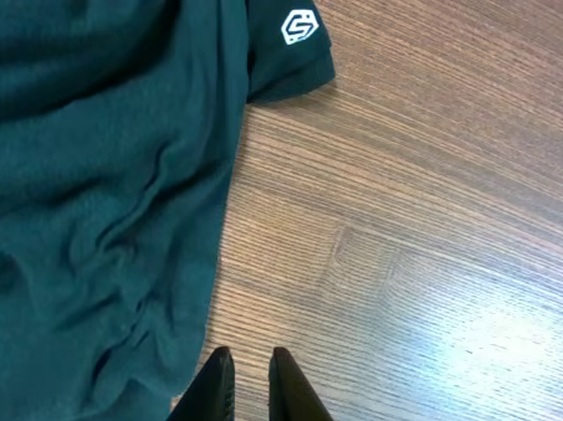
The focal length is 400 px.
- How far are the gripper fingertips from the garment at pixel 51,107?
- 12 cm
- In the gripper's frame, where vertically is the small white logo compared with the gripper's line of pointing?
- 7 cm up
- How far left/right must the TCP travel to sit in line with the small white logo?
- 2 cm right
